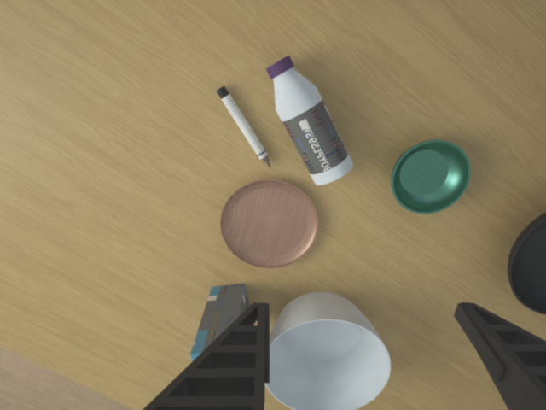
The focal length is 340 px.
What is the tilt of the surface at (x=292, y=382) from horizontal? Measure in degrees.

Approx. 77°

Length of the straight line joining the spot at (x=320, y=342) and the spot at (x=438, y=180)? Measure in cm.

Approx. 31.4 cm

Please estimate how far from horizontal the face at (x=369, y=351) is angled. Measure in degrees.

Approx. 74°

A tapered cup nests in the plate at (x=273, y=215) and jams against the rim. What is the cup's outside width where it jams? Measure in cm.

Approx. 13.5 cm

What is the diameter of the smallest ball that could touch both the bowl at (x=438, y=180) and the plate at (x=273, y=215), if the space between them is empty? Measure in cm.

Approx. 10.1 cm

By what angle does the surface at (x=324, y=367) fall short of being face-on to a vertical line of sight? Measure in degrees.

Approx. 72°

